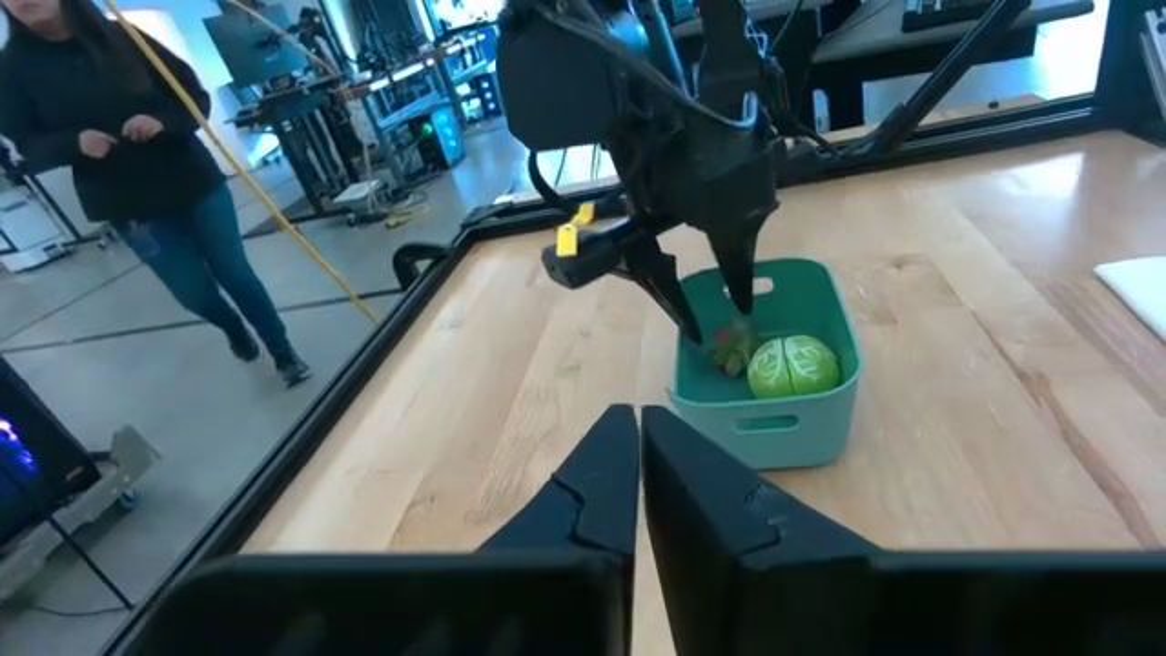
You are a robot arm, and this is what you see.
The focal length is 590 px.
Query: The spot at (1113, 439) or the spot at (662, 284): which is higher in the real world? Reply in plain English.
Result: It's the spot at (662, 284).
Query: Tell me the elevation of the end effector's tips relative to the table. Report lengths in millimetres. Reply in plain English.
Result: I'd estimate 186 mm.
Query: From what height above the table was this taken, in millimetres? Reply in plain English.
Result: The camera is at 260 mm.
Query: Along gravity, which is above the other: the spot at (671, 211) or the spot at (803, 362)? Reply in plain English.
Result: The spot at (671, 211) is higher.
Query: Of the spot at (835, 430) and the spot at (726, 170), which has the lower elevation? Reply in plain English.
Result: The spot at (835, 430) is lower.
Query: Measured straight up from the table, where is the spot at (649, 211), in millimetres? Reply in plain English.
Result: Its height is 134 mm.
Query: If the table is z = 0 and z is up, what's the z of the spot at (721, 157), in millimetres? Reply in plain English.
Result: Its height is 163 mm.
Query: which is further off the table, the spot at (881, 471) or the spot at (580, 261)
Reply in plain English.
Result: It's the spot at (580, 261).
